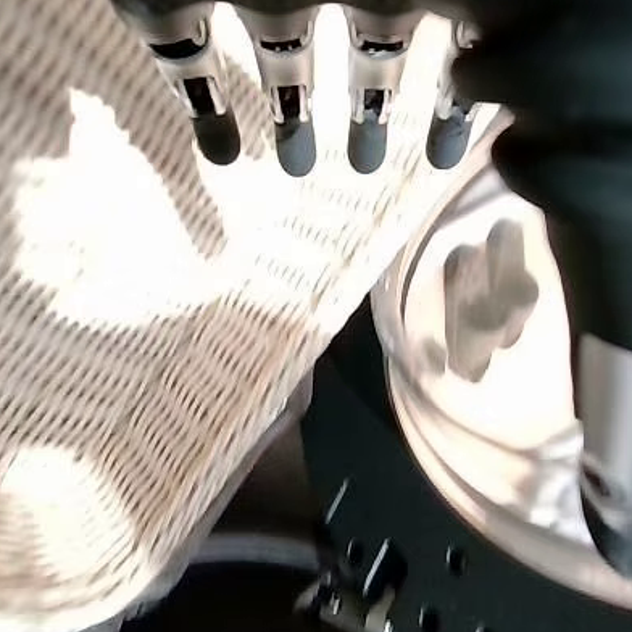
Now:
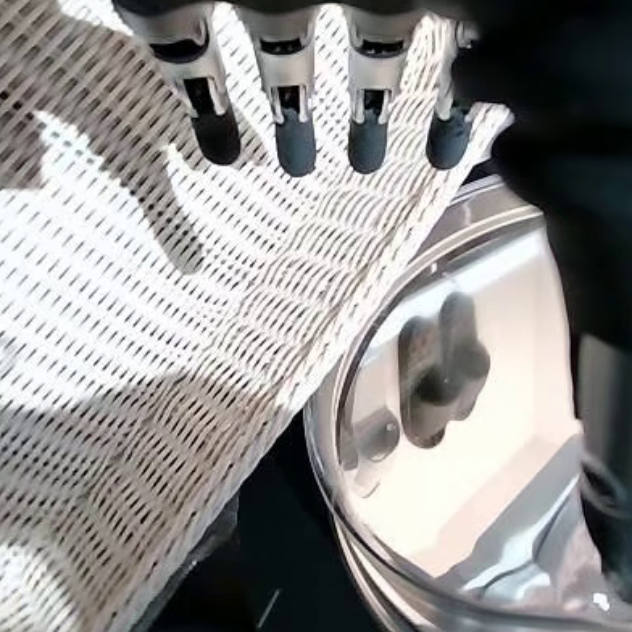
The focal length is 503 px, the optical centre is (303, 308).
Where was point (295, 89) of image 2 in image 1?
on the gripper
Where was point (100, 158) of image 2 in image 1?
hidden
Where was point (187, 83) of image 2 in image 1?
on the gripper
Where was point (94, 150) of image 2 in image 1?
hidden
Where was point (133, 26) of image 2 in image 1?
on the gripper
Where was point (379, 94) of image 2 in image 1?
on the gripper
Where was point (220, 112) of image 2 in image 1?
on the gripper
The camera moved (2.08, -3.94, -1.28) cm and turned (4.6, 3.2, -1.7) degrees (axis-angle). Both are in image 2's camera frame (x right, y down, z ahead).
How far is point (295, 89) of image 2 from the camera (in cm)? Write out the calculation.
Same point in image 1: it moves with the camera, so can't triangulate
Estimated depth ≈ 12.7 cm
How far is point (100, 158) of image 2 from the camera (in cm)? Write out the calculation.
Same point in image 1: hidden, so can't triangulate
Estimated depth ≈ 20.3 cm
